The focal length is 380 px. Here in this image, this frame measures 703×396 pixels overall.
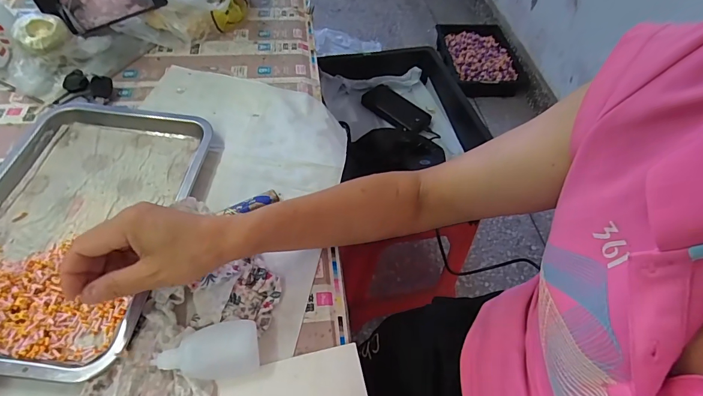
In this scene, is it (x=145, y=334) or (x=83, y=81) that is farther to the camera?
(x=83, y=81)

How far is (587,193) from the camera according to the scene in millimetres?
261

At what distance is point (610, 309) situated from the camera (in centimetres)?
23.5

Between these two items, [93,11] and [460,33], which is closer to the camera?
[93,11]

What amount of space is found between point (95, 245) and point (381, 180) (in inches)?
10.12

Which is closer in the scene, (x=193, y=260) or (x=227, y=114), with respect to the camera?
(x=193, y=260)

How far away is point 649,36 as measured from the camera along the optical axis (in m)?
0.248

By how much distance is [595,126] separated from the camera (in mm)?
249

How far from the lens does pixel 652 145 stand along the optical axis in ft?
0.734

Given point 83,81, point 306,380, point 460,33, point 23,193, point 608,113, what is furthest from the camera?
point 460,33

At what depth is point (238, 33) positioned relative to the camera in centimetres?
62.9

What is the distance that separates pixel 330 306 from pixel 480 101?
142.9cm

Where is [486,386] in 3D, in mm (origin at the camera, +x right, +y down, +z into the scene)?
(127, 177, 362)

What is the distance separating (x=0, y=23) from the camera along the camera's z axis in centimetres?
53.1

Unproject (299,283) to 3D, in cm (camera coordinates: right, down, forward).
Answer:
(-5.3, 8.7, 39.0)

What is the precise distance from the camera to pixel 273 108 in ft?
1.746

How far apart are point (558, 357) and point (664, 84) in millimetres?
184

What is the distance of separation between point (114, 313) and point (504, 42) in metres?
1.800

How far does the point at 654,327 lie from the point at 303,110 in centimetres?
44.7

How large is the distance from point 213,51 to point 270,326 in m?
0.442

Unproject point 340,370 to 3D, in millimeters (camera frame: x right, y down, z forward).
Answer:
(-10, 156, 349)

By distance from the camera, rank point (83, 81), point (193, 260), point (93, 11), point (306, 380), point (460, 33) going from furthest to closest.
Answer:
point (460, 33) → point (93, 11) → point (83, 81) → point (306, 380) → point (193, 260)

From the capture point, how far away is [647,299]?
19.6 cm
